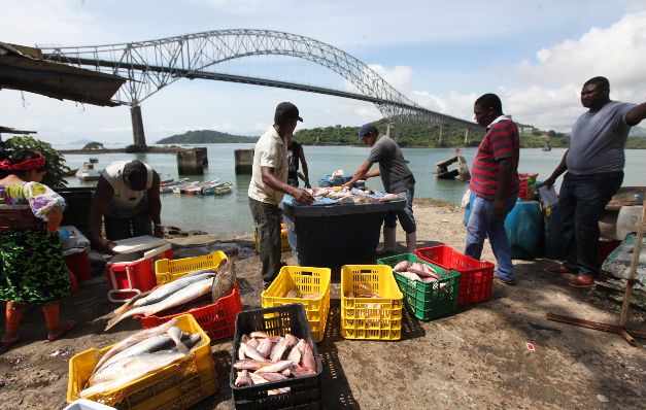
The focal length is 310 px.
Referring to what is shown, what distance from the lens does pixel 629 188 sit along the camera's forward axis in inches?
196

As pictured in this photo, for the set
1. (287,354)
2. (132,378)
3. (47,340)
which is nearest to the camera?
(132,378)

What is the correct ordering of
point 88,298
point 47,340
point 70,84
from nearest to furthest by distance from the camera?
point 47,340 < point 88,298 < point 70,84

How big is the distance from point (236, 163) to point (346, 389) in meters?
32.7

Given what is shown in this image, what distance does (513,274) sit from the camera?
431 cm

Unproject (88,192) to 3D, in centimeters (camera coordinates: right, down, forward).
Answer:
(-402, -22, 538)

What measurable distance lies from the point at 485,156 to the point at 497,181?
354mm

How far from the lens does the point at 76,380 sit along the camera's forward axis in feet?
7.12

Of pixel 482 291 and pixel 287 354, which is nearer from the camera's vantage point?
pixel 287 354

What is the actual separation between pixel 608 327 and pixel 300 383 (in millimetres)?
3286

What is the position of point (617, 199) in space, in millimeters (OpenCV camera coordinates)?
(4635, -89, 4941)

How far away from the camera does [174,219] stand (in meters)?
13.1

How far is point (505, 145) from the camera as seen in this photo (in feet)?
12.0

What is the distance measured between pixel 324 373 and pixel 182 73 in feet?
221

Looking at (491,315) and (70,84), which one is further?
(70,84)

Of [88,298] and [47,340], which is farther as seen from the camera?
[88,298]

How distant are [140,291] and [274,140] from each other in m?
2.45

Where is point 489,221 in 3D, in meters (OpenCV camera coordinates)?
(2.18, 0.22, 4.10)

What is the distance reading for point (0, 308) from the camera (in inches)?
151

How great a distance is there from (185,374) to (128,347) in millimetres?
549

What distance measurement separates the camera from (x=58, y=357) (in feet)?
9.71

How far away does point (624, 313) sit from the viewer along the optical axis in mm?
3125

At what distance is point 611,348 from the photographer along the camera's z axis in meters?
2.95
